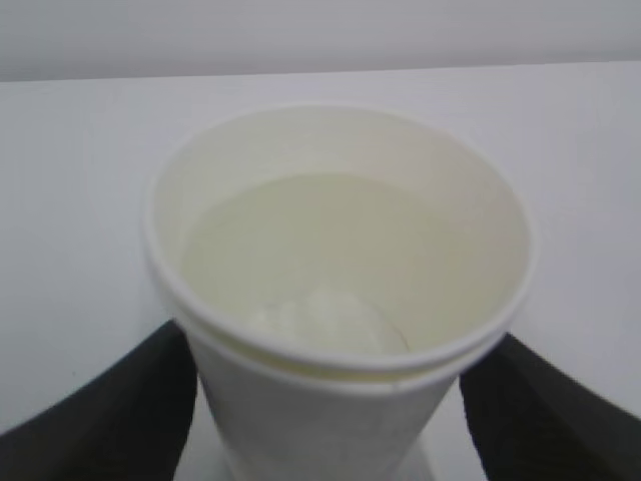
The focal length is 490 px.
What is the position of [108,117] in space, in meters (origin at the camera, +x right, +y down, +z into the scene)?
(-0.116, -0.058, 0.273)

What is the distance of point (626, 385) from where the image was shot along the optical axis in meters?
0.166

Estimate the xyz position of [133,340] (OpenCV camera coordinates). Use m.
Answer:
(-0.062, 0.039, 0.165)

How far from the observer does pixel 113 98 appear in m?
0.288

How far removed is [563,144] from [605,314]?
13.2cm

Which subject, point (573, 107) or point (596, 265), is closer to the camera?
point (596, 265)

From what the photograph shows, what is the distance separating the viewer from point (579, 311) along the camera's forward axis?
0.190 meters

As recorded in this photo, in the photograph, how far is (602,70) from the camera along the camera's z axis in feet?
1.256

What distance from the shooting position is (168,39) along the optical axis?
333 millimetres

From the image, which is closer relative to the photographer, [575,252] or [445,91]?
[575,252]

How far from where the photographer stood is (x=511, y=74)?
1.195ft

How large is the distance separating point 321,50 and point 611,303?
258mm

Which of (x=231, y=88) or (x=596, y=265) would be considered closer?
(x=596, y=265)

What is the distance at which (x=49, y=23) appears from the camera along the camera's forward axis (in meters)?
0.308

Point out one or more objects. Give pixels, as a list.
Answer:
- paper cup (340,291)

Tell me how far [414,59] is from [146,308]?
0.296 m

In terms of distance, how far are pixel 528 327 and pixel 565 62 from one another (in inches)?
12.79

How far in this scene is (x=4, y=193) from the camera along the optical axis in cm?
21.7
